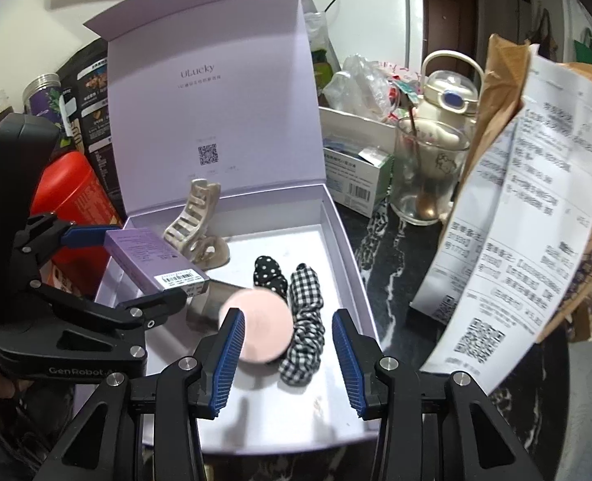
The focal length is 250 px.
pixel (132, 150) distance from lens:
0.215 metres.
closer one (pixel (400, 205), pixel (150, 78)):
Pixel (150, 78).
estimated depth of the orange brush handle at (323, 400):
No orange brush handle in this image.
lavender box (x, y):
(347, 251)
